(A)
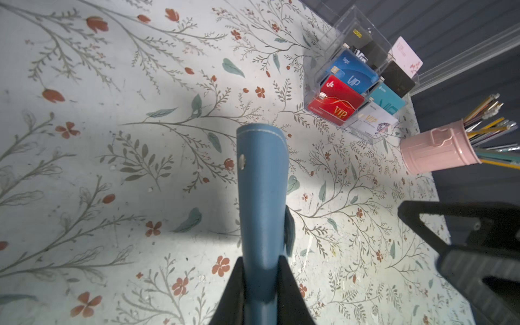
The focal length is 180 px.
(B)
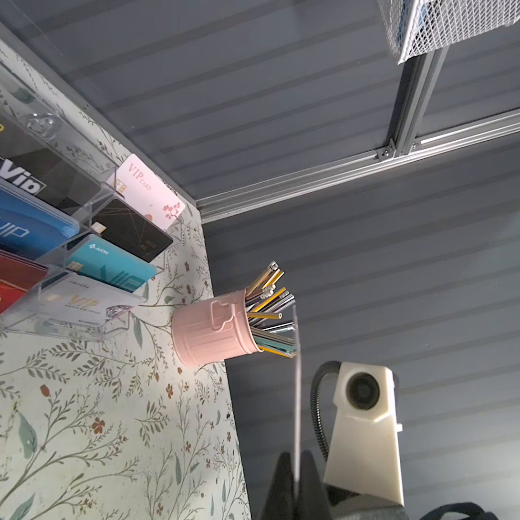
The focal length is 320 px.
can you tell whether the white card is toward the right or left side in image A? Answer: Right
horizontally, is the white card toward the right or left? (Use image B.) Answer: Left
